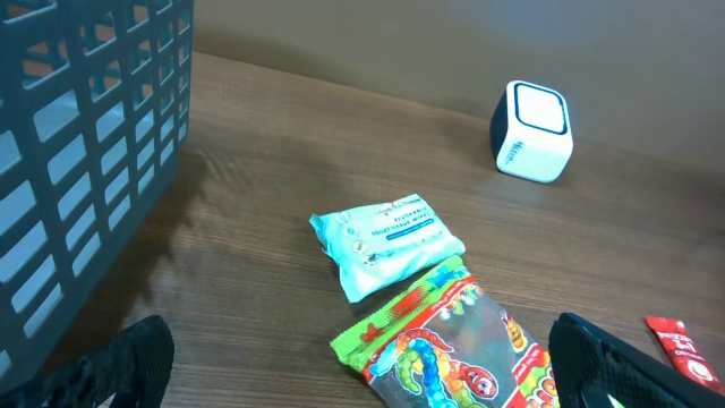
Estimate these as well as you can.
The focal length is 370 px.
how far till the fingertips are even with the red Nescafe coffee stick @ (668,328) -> Roughly 18.0 centimetres
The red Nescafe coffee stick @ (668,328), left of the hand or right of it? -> Right
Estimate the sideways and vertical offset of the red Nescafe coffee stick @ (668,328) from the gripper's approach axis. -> 28.0 centimetres to the right; 17.6 centimetres down
